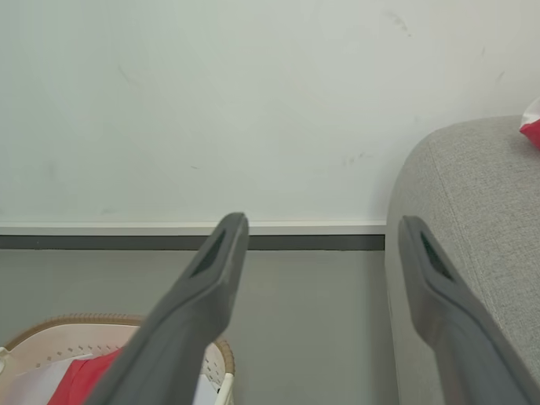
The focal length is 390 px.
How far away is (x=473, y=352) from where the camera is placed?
6.4cm

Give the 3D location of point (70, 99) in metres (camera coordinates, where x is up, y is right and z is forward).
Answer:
(0.174, -0.334, 0.687)

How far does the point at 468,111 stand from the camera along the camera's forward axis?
1.862ft

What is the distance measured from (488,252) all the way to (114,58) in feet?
1.987

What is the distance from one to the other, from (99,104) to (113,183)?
15.8 centimetres

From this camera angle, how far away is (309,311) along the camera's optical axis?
26.19 inches

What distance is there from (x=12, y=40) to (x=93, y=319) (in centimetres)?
45.8

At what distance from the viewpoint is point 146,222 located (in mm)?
820

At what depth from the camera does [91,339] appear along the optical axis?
53.6 centimetres

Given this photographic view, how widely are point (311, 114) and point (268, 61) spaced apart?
106mm

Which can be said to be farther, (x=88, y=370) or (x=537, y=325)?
(x=88, y=370)

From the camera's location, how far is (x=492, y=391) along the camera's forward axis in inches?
2.23

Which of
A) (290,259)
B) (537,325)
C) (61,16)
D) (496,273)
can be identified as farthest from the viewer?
(290,259)

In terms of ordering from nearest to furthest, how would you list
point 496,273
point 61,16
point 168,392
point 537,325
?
point 168,392
point 537,325
point 496,273
point 61,16

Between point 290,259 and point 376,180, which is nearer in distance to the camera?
point 376,180

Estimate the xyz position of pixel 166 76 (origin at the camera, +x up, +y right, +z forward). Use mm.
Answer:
(200, -163, 633)

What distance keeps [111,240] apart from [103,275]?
0.252ft

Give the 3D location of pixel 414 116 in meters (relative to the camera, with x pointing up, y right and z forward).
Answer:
(0.140, 0.231, 0.591)

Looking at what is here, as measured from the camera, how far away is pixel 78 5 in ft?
1.953

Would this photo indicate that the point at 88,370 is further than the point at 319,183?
No

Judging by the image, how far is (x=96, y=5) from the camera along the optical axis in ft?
1.940

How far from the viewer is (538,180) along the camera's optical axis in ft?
0.986

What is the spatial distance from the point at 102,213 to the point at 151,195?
0.417 ft
